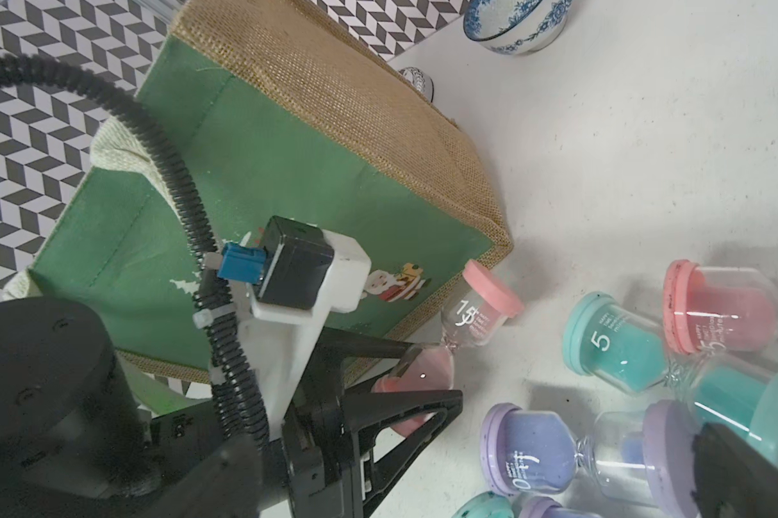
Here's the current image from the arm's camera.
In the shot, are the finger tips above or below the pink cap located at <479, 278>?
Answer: below
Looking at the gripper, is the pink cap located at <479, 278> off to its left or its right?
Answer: right
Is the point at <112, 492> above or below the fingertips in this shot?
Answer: below
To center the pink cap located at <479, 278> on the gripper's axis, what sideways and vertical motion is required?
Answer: 1.8 cm to the right; 6.8 cm down
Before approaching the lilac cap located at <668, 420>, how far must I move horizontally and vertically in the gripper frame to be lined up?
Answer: 9.0 cm to the right; 6.5 cm down
